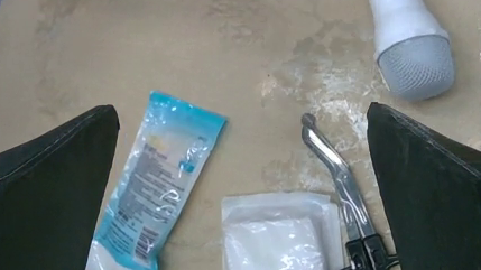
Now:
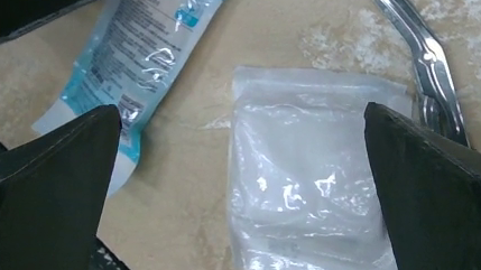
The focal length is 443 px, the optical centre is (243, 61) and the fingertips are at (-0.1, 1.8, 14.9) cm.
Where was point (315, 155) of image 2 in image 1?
[279, 252]
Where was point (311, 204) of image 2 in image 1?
out of view
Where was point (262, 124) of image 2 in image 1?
[243, 235]
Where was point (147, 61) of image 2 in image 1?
[160, 200]
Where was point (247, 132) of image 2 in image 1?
[233, 243]
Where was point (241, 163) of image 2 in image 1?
[231, 267]
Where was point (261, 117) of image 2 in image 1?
[242, 230]
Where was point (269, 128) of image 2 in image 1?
[247, 237]
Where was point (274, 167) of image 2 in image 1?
[253, 265]
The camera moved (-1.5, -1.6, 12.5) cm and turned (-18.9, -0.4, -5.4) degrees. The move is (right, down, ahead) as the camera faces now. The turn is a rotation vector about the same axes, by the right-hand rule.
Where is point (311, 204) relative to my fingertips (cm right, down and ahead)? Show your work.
Match in image 1: out of view, so can't triangulate
Depth ≈ 22.4 cm
Right of the camera = (x − centre x) × depth ÷ focal length = (311 − 243) × 22.4 ÷ 443 = 3.4 cm
Down from the camera = (y − centre y) × depth ÷ focal length = (204 − 61) × 22.4 ÷ 443 = 7.2 cm
From the fingertips = (right, down, depth) − fingertips = (3.4, 7.2, 22.4) − (-0.1, 1.8, 14.9) = (3.5, 5.4, 7.5) cm
Between the fingers? no
